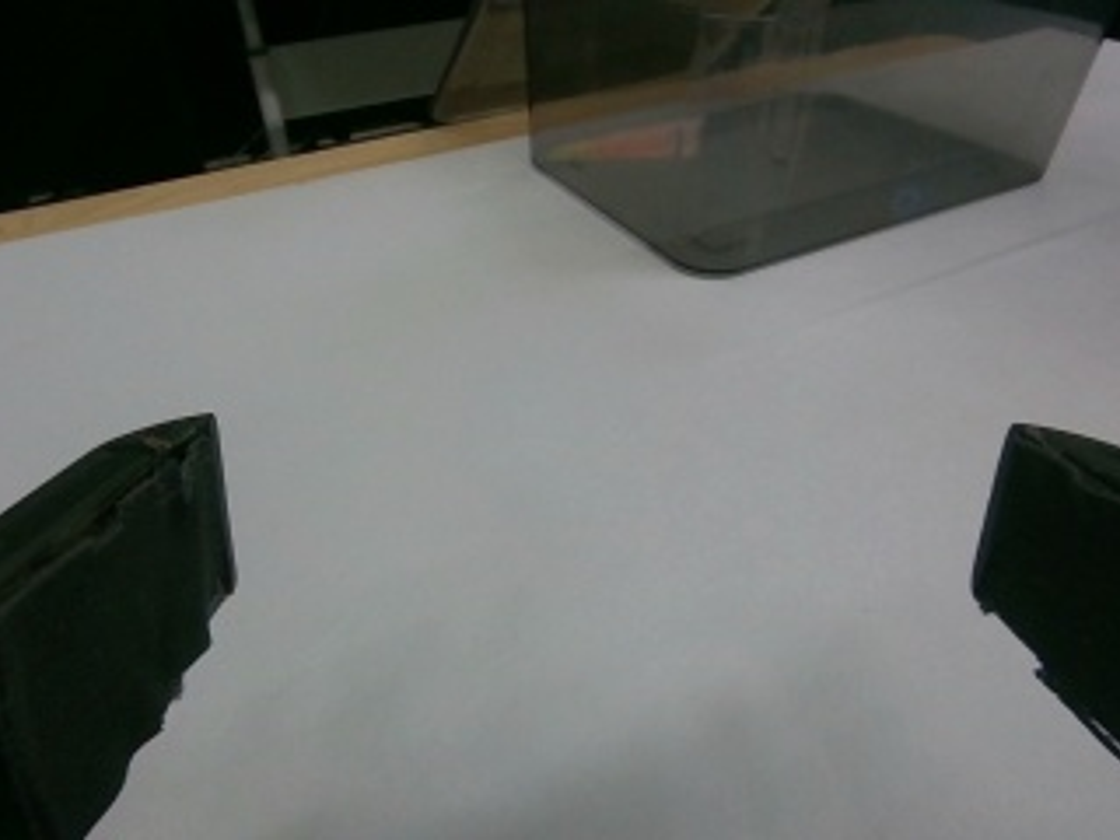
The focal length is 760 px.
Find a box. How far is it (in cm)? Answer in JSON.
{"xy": [810, 145], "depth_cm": 29.2}
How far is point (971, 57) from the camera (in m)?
0.306
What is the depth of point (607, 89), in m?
0.325
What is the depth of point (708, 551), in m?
0.205
